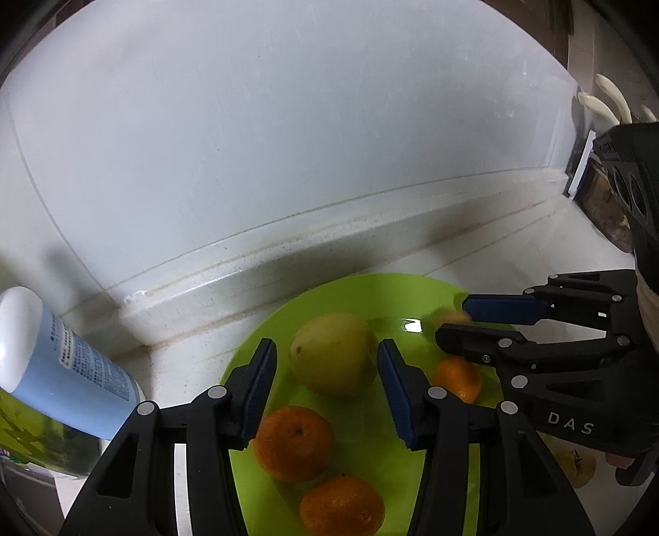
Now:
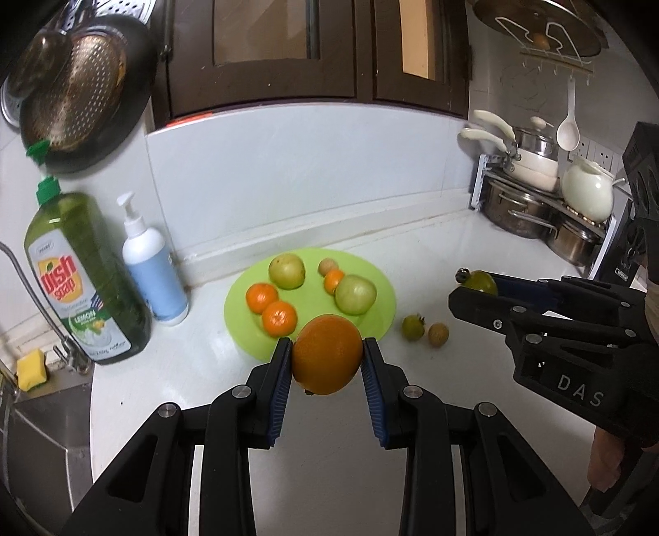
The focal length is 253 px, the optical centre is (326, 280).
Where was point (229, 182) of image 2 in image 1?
[186, 122]
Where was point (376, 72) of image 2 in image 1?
out of view
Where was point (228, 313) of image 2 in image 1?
hidden
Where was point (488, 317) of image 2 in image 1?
on the gripper
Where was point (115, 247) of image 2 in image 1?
out of view
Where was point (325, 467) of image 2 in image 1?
out of view
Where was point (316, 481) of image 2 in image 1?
out of view
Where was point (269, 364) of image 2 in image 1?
on the gripper
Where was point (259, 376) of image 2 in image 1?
on the gripper
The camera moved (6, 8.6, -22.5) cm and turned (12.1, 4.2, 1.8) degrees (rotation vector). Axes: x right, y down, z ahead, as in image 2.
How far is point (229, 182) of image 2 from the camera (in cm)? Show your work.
Same point in image 1: (186, 122)
Lens distortion: too large to triangulate
Depth by eye ≈ 33.2 cm
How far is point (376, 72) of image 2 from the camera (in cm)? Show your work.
Same point in image 1: out of view, so can't triangulate
Depth by eye ≈ 38.0 cm
